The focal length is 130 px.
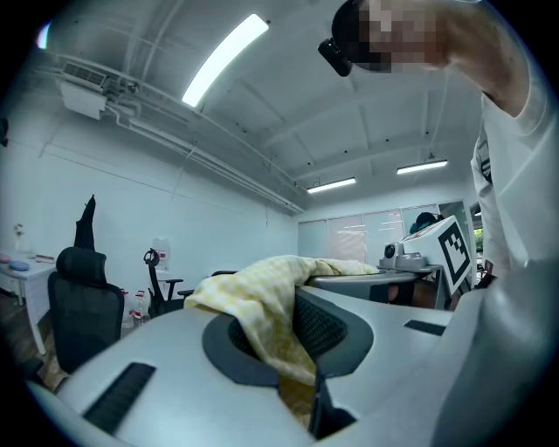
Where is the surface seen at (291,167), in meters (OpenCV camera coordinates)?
(0.336, -1.596, 3.657)

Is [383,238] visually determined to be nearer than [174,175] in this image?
No

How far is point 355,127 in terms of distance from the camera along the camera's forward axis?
7.205 feet

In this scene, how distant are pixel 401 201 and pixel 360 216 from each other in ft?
4.10

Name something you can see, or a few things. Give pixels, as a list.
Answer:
- cloth (261,306)

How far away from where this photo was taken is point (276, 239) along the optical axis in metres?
3.96

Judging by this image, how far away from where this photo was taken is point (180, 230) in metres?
1.92

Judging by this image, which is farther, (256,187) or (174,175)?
(256,187)

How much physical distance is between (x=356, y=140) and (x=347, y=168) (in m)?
0.94

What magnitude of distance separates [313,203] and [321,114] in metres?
2.86

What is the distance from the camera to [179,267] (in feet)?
5.96

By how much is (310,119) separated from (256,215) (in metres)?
2.49

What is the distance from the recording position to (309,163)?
347.5 cm

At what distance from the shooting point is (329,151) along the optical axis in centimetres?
295.9

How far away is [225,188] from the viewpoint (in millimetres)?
2768

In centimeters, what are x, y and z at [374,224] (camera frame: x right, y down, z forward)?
(259.4, 7.6, 317.6)

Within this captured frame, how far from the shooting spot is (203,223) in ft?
7.44

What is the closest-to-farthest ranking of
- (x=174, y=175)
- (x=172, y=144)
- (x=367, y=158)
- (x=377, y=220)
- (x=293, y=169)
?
(x=172, y=144) → (x=174, y=175) → (x=367, y=158) → (x=377, y=220) → (x=293, y=169)
